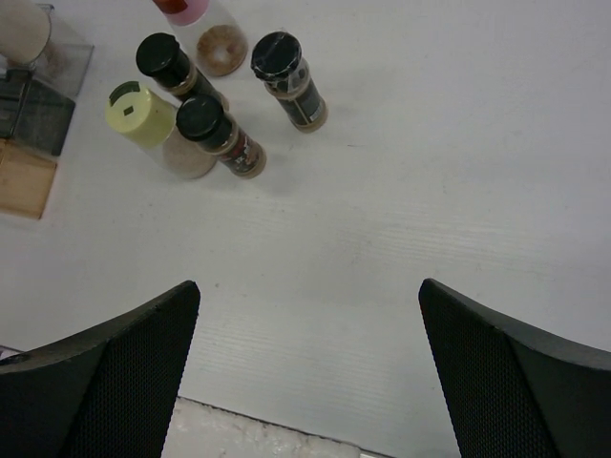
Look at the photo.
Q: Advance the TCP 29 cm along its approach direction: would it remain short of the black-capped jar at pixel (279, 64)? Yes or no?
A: No.
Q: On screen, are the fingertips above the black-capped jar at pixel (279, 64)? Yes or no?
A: No.
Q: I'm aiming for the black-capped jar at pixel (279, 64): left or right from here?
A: left
